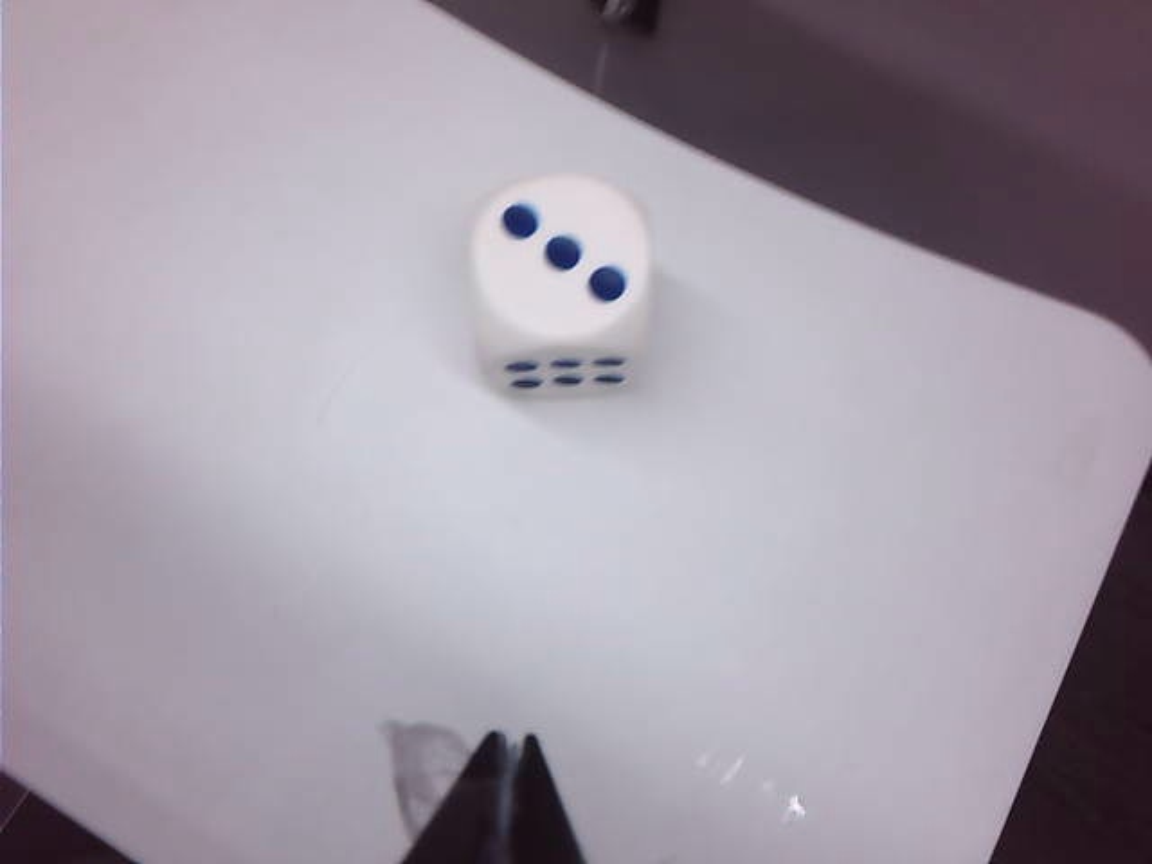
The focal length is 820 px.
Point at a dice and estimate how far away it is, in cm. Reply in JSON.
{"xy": [564, 285], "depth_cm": 36.0}
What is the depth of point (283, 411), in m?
0.42
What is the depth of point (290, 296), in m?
0.44
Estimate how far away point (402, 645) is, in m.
0.39
